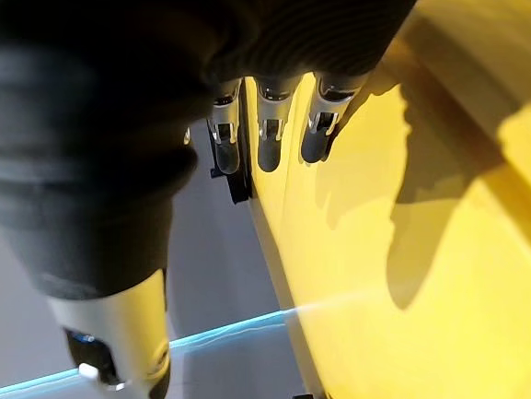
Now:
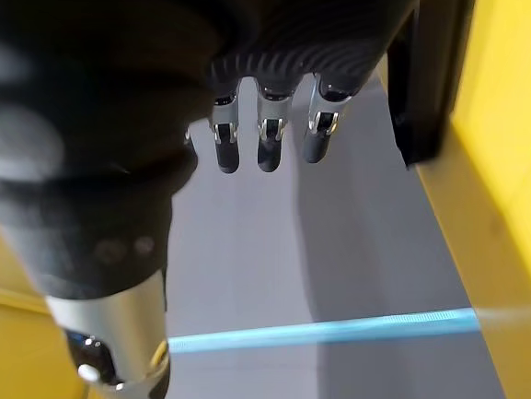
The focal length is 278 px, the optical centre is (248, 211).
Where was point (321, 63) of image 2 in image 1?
on the gripper
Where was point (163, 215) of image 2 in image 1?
on the gripper
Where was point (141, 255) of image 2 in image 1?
on the gripper
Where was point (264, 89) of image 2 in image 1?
on the gripper
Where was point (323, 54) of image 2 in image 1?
on the gripper
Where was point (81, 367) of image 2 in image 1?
on the gripper
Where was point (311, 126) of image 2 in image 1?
on the gripper
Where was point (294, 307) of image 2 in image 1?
hidden
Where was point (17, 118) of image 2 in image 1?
on the gripper
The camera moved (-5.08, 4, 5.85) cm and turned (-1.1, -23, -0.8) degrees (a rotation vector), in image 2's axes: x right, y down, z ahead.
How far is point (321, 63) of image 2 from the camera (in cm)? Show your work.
In image 1: it moves with the camera, so can't triangulate
Depth ≈ 7.4 cm
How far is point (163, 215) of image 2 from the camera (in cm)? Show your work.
In image 1: it moves with the camera, so can't triangulate
Depth ≈ 6.6 cm
